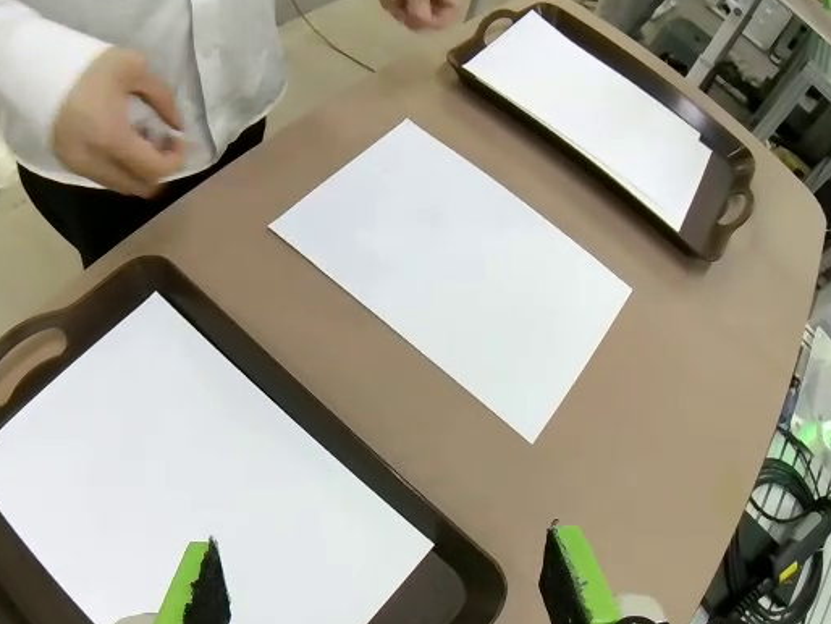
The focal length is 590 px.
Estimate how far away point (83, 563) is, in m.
0.369
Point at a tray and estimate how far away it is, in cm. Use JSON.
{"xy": [447, 603], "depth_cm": 40.1}
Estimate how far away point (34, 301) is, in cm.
131.4
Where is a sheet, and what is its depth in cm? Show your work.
Location: (422, 236)
Edge pixels: (343, 169), (582, 367)
Size in the image = √((582 − 343)² + (367 − 169)²) = 310 px
Actual size ≈ 29.2 cm
Distance = focal length × actual size / size in the image = 590 × 29.2 / 310 = 55.6 cm
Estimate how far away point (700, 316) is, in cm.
55.6
